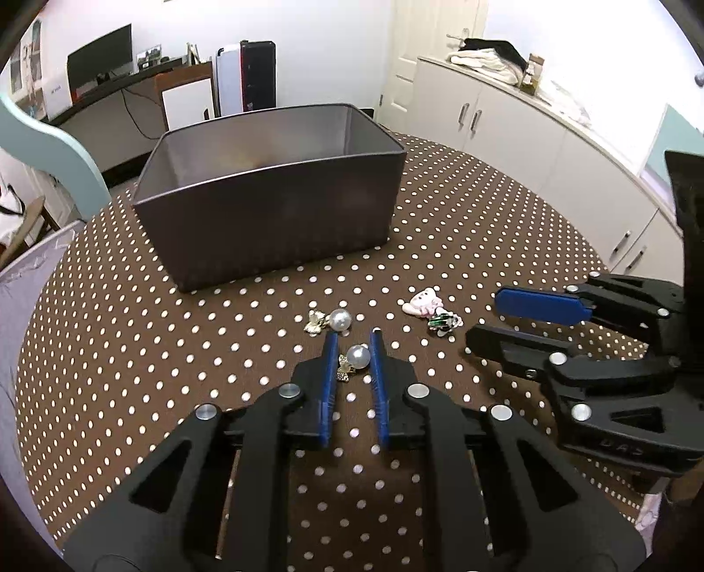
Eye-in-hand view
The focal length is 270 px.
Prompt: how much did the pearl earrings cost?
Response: i can't tell the price of the earrings from a photo.

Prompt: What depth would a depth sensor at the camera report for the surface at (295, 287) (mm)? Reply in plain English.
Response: Looks like 151 mm.

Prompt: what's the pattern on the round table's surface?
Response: it's brown with little white polka dots all over.

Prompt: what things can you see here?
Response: an open dark box, pearl earrings, small charms, a table, cabinets, a monitor and gripper jaws

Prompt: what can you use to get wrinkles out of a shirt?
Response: an iron or a steamer

